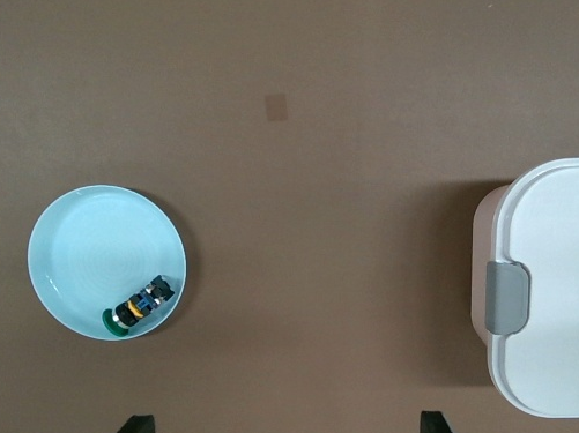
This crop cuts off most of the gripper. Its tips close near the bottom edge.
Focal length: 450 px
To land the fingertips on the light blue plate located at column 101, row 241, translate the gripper 25.0 cm left, 4.2 cm up and 37.1 cm forward.
